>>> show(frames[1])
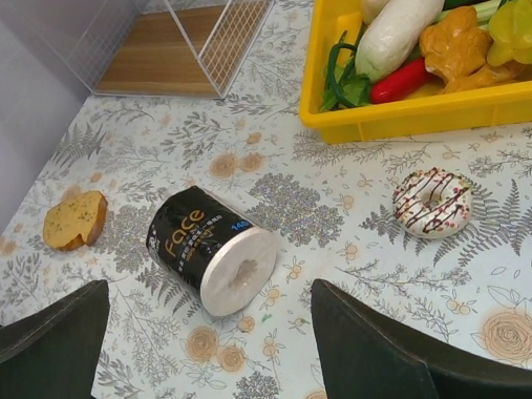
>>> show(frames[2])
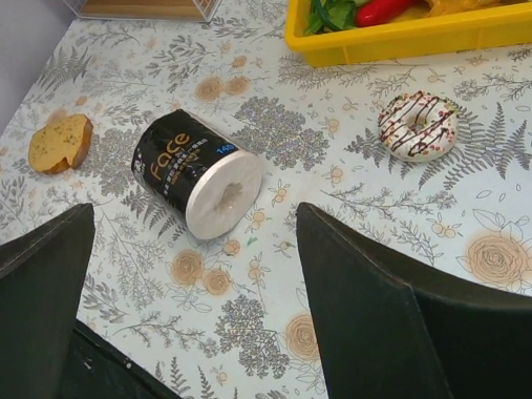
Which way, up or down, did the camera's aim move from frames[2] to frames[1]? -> up
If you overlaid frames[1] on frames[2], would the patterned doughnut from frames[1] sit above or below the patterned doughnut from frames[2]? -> below
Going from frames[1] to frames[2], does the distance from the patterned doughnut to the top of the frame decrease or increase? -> decrease
